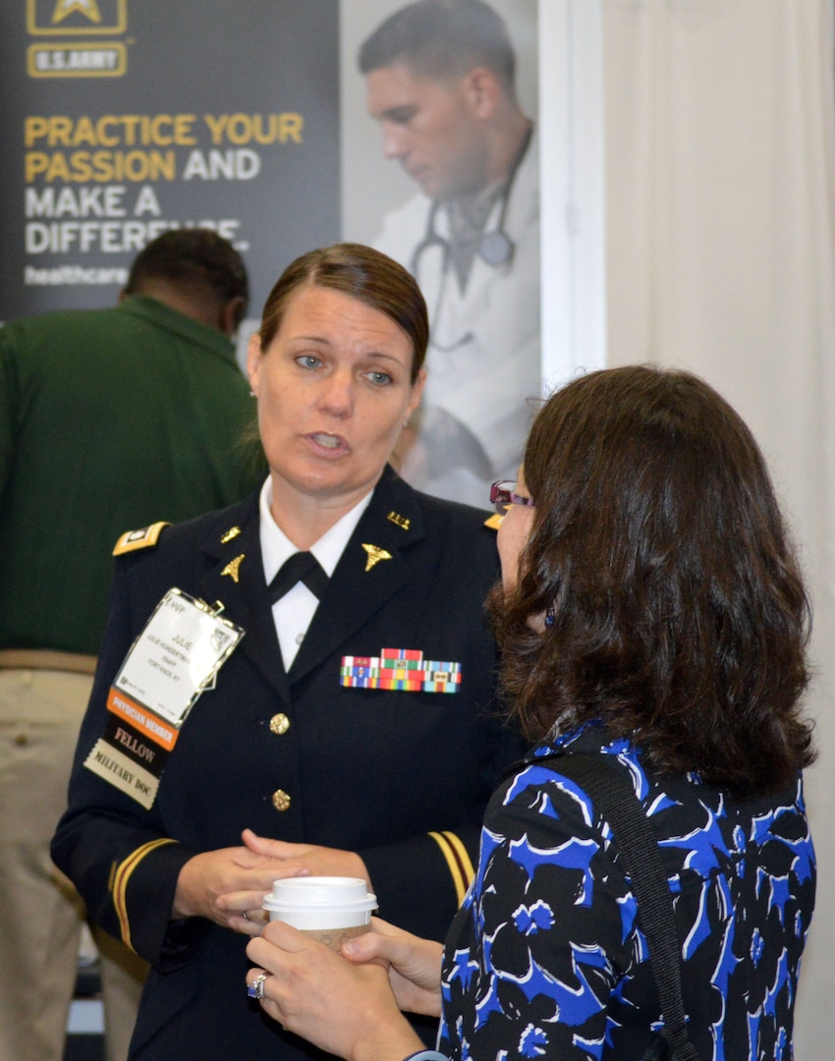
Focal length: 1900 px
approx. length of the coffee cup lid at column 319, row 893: 9 cm.
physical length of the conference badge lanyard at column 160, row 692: 20 cm.
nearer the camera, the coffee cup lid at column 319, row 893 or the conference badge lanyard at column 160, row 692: The coffee cup lid.
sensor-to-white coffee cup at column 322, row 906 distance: 149 cm.
